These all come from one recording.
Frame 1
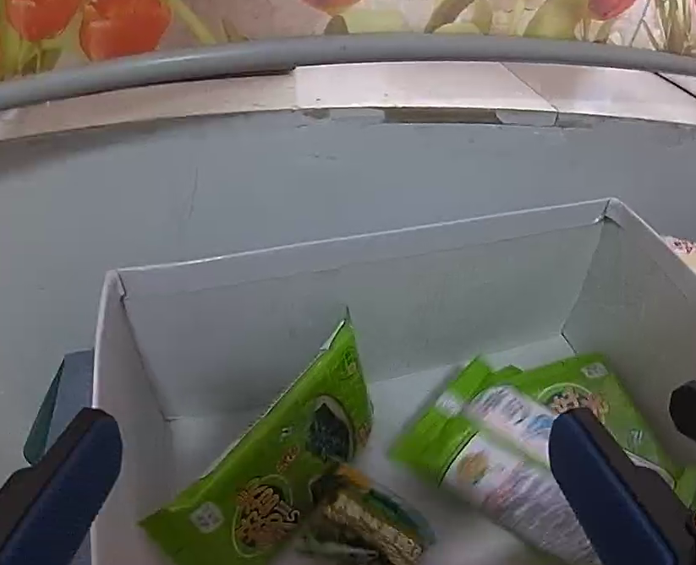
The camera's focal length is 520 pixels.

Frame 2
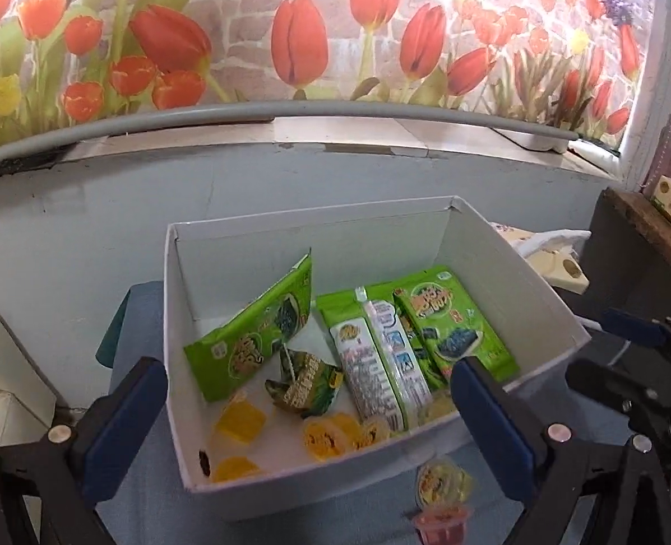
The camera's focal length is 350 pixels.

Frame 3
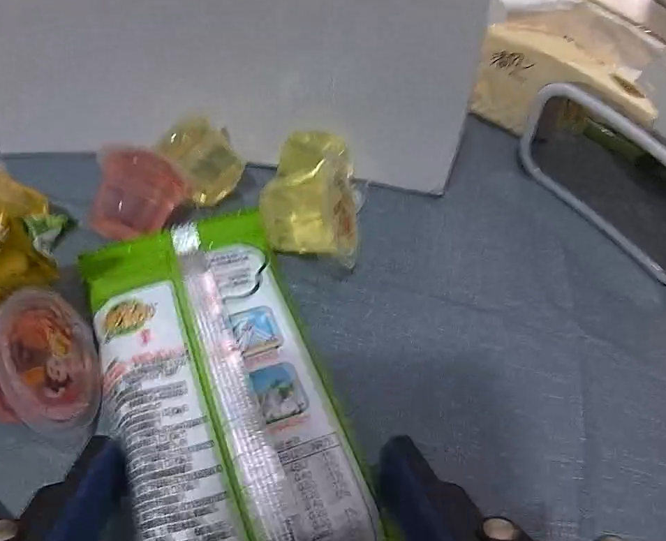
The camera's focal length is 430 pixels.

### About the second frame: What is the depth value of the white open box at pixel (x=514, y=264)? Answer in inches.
~11.3 inches

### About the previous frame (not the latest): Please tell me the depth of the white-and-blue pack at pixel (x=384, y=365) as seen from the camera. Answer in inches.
~11.4 inches

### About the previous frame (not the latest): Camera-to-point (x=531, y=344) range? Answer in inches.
~10.8 inches

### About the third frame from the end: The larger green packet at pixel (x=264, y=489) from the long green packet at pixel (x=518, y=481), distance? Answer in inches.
~4.9 inches

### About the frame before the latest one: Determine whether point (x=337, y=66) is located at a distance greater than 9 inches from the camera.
Yes

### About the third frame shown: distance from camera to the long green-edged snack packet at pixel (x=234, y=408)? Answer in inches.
~4.4 inches

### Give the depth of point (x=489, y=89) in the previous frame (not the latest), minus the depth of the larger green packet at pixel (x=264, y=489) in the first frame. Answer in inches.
6.8 inches

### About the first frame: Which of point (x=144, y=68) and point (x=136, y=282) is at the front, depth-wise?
Point (x=136, y=282)

